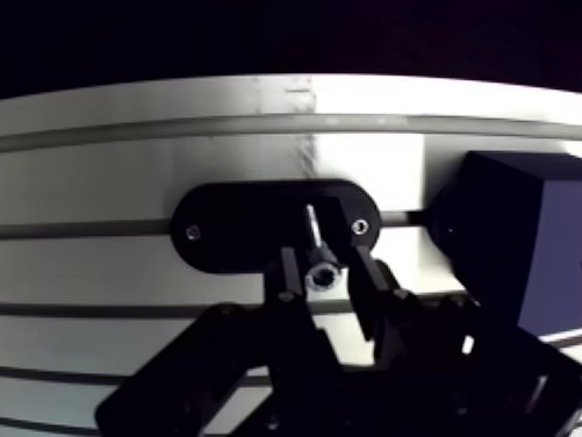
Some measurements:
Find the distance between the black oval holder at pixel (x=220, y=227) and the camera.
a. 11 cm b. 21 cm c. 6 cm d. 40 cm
b
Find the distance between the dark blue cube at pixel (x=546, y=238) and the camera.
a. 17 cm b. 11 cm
a
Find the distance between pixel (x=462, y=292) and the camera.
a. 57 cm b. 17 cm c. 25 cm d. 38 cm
c
